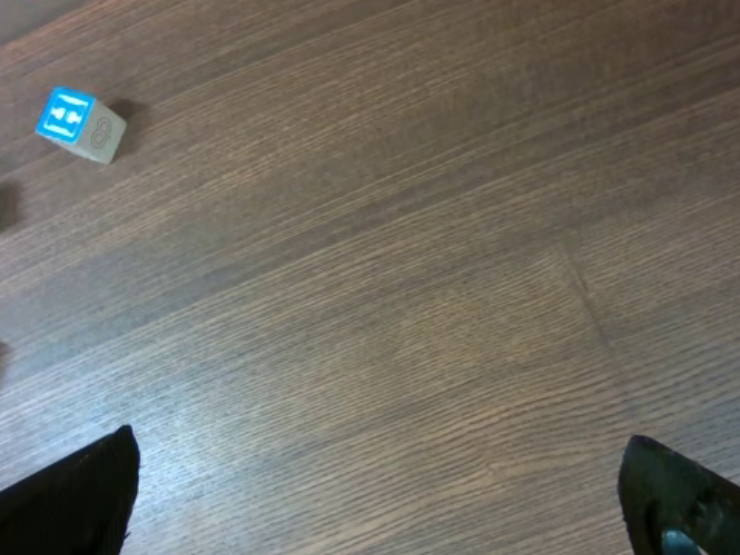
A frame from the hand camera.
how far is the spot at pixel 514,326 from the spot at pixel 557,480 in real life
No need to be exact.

Measured point to point, the spot at pixel 557,480 and the spot at pixel 514,326 are 8 centimeters apart.

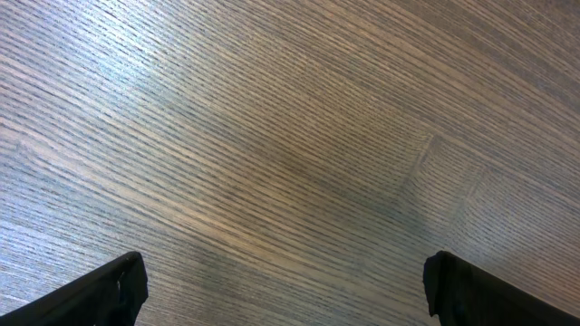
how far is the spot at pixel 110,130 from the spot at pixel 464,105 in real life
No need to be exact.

Measured point to point, the spot at pixel 464,105 and the spot at pixel 110,130 are 17 centimeters apart.

